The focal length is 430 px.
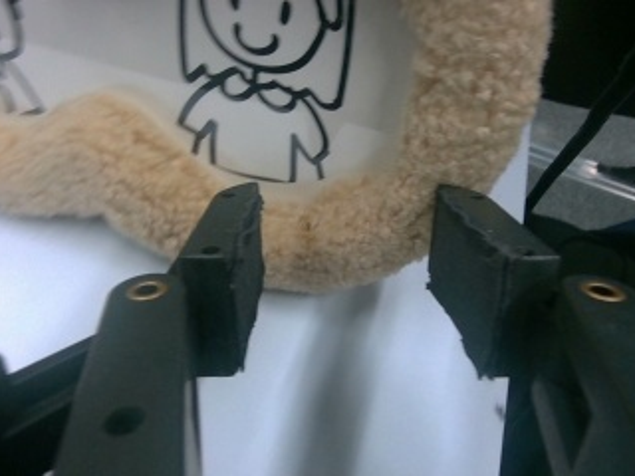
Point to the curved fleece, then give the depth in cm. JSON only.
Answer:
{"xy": [98, 169], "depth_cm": 13.7}

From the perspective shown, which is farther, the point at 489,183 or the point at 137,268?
the point at 137,268

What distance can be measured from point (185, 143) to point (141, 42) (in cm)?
3.3

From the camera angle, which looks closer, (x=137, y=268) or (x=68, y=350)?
(x=68, y=350)

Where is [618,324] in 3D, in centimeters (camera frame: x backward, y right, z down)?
(-6.4, 4.6, 1.3)

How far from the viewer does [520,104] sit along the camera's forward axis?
9.3 centimetres

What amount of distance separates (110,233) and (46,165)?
0.029 m

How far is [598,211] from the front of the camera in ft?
3.856

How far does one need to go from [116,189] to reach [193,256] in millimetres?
72

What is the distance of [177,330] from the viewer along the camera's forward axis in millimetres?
66

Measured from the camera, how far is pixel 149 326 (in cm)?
6.6

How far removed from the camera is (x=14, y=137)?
0.145m

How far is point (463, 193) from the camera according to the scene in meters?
0.101

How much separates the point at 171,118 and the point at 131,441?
0.378ft

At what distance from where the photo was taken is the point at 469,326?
0.089 metres

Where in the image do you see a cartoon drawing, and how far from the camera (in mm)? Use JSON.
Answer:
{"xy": [256, 60], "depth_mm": 127}

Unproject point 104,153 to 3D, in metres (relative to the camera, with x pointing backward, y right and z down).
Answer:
(-0.137, -0.068, -0.027)

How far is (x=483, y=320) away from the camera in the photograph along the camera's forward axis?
8.4 cm

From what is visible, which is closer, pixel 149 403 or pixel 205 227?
pixel 149 403
